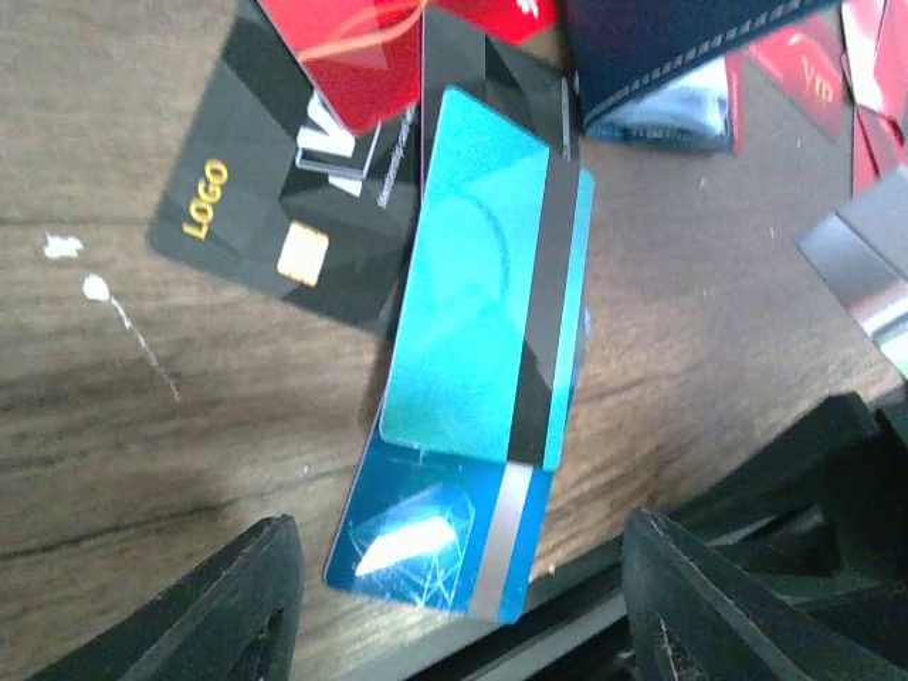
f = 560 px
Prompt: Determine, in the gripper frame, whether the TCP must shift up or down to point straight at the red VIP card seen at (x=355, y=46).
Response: Up

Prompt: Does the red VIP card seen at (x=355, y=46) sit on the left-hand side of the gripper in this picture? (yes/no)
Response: Yes

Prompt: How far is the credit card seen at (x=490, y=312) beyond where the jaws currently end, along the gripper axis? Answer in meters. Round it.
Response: Around 0.06m

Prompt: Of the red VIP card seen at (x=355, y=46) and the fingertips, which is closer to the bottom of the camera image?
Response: The fingertips

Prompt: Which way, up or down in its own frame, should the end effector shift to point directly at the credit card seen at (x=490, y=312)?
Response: Up

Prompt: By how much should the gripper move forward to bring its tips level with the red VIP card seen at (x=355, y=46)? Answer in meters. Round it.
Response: Around 0.07m

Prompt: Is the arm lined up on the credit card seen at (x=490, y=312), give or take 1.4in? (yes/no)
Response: Yes

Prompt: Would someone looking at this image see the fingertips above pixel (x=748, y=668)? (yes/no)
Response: Yes

